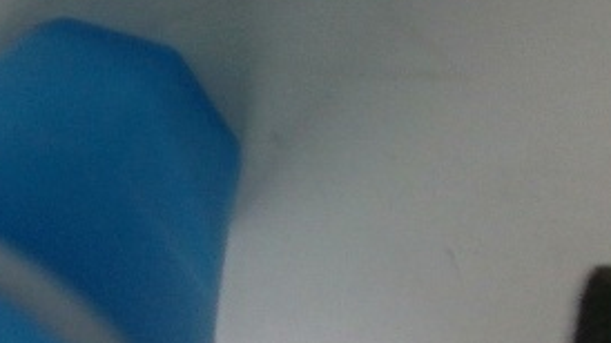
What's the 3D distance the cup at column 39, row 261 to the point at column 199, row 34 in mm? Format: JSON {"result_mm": 47}
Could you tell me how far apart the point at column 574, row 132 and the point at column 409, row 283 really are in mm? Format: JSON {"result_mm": 35}
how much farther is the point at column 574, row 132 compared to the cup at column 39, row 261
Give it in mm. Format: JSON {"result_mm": 33}
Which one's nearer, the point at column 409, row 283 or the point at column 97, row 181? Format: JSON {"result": "point at column 97, row 181"}
